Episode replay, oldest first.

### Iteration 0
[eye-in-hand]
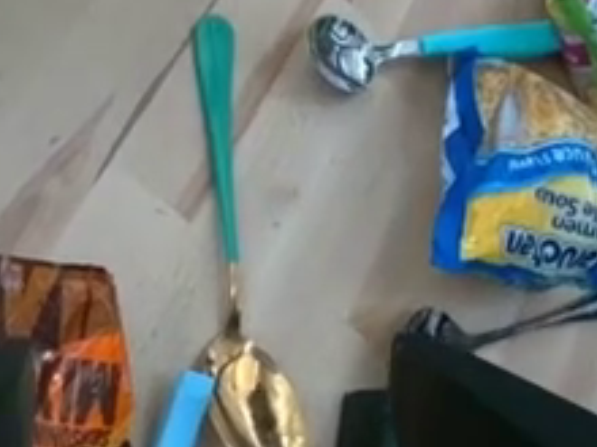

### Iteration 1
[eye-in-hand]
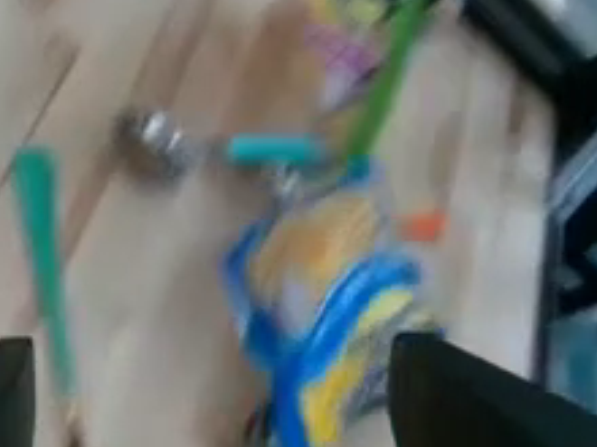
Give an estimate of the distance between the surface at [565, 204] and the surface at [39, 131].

Around 44.8 cm

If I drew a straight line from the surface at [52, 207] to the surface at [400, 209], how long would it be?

Around 25.3 cm

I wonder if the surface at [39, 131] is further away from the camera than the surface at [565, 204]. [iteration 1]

No

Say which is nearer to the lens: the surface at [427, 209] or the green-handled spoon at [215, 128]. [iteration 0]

The green-handled spoon at [215, 128]

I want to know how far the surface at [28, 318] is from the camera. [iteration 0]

Around 27.9 cm

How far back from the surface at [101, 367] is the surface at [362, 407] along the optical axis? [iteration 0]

Around 9.4 cm

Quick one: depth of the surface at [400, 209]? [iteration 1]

Around 57.5 cm

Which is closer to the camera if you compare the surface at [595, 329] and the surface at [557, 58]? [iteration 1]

The surface at [557, 58]

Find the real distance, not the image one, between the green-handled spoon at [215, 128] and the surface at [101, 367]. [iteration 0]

Around 13.0 cm

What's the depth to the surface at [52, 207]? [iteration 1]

Around 39.1 cm

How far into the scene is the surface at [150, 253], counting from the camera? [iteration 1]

Around 42.3 cm

